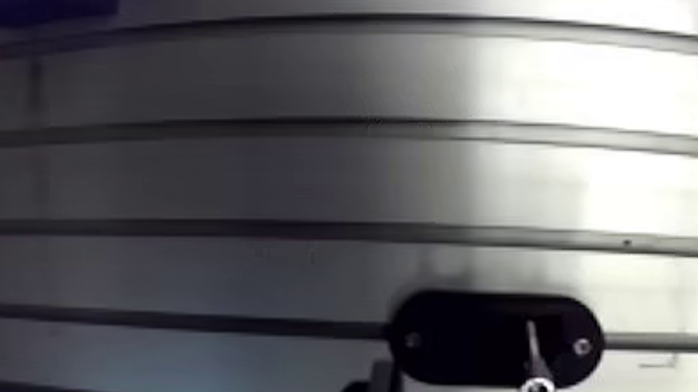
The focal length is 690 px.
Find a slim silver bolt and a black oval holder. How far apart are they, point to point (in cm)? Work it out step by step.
Slim silver bolt: pixel (533, 364), depth ≈ 29.3 cm
Black oval holder: pixel (492, 337), depth ≈ 31.9 cm
Gap across the image ≈ 1.9 cm
Depth gap = 31.9 − 29.3 = 2.6 cm
Distance = √(gap across the image² + depth gap²) = √(1.9² + 2.6²) = 3.2 cm
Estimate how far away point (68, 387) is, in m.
0.353
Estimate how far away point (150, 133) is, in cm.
31.6
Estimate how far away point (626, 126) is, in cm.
30.7
